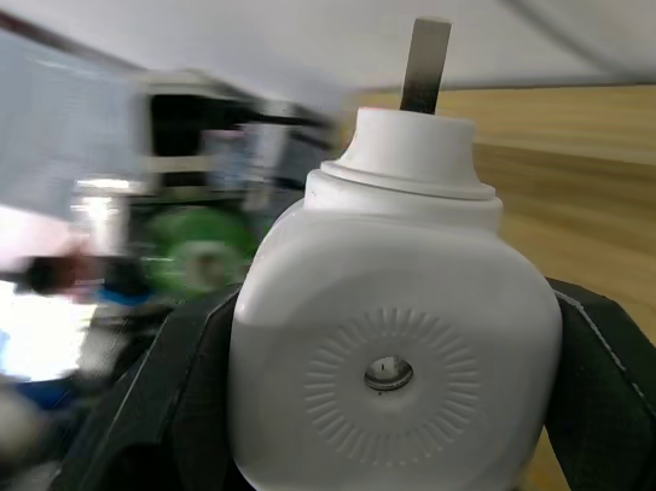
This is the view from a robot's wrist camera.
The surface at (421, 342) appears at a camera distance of 7.6 cm.
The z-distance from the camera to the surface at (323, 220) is 7.8 cm.
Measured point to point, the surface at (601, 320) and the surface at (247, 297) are 5.6 cm apart.
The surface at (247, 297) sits 7.6 cm from the camera.
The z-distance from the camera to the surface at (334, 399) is 7.9 cm.
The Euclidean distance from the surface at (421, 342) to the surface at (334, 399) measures 1.8 cm.
